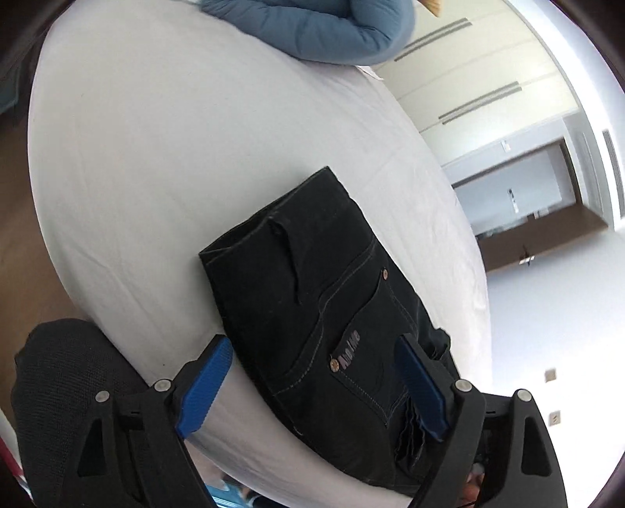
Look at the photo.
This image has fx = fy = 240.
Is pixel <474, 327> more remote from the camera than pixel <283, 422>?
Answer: Yes
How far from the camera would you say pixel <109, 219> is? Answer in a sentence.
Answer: The camera sees pixel <109, 219> at a depth of 10.0 cm.
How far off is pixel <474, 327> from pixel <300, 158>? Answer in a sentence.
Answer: The distance separating pixel <300, 158> and pixel <474, 327> is roughly 68.8 cm.
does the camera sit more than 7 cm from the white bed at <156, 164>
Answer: Yes
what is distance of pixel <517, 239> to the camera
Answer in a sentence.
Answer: The range from the camera to pixel <517, 239> is 209.7 cm.
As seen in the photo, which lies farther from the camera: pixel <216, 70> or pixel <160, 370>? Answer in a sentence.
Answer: When pixel <216, 70> and pixel <160, 370> are compared by camera distance, the farther is pixel <216, 70>.
